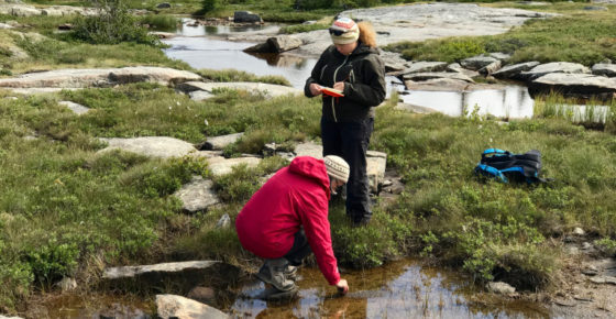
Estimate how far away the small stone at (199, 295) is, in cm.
540.6
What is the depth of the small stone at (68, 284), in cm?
539.1
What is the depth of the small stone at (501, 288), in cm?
549.6
